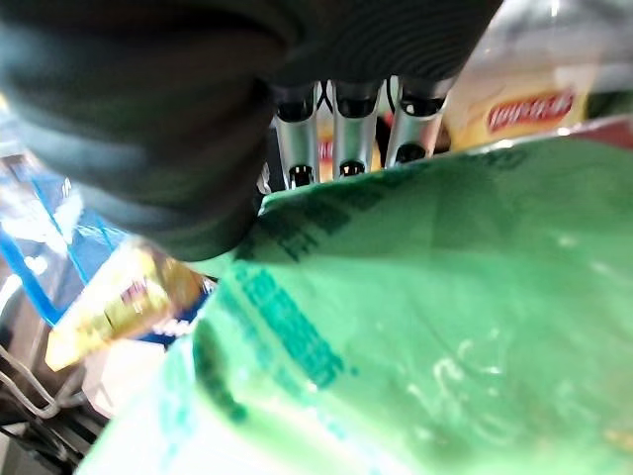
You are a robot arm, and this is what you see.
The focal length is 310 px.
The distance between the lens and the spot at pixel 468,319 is 71 millimeters.
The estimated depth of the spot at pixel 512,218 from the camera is 82 millimeters.
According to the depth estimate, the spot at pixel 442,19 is 70 millimeters from the camera.
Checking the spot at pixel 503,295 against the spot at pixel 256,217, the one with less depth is the spot at pixel 503,295.
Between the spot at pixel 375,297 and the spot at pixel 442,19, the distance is 65 millimeters.
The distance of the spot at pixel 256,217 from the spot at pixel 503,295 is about 65 millimeters.
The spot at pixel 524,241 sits 75 millimeters from the camera.
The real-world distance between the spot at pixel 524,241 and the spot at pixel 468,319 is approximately 24 millimeters.
